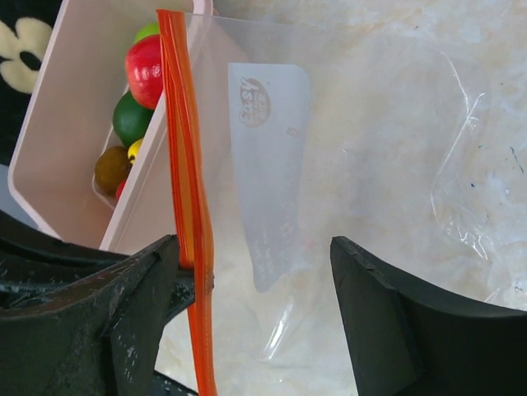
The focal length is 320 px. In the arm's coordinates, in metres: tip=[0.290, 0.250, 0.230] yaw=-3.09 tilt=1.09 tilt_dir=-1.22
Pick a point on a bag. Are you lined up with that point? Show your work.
Bag: at (314, 135)
Spot straight below the gripper: (358, 245)
Offset right in the image: about -0.044 m
Offset up in the image: about 0.122 m
Image right, in the arm's axes = (cos(yaw), sin(yaw)) = (cos(-3.09), sin(-3.09)) = (-0.999, -0.052)
Image up, in the arm's axes = (-sin(yaw), cos(yaw)) = (0.052, -0.999)
Move = offset right * image right + offset up * image up = -0.044 * (-0.999, -0.052) + 0.122 * (0.052, -0.999) = (0.050, -0.120) m
Target = tip + move = (0.290, 0.250) + (0.050, -0.120) = (0.340, 0.130) m
Distance to move = sqrt(0.050^2 + (-0.120)^2) = 0.130 m
Lined up (within 0.02 m)? 0.130 >= 0.02, so no
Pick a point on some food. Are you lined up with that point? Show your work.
Food: at (143, 57)
Spot straight below the gripper: (358, 245)
Offset right in the image: about -0.181 m
Offset up in the image: about 0.189 m
Image right, in the arm's axes = (cos(yaw), sin(yaw)) = (cos(-3.09), sin(-3.09)) = (-0.999, -0.052)
Image up, in the arm's axes = (-sin(yaw), cos(yaw)) = (0.052, -0.999)
Move = offset right * image right + offset up * image up = -0.181 * (-0.999, -0.052) + 0.189 * (0.052, -0.999) = (0.191, -0.179) m
Target = tip + move = (0.290, 0.250) + (0.191, -0.179) = (0.481, 0.071) m
Distance to move = sqrt(0.191^2 + (-0.179)^2) = 0.262 m
Lined up (within 0.02 m)? 0.262 >= 0.02, so no
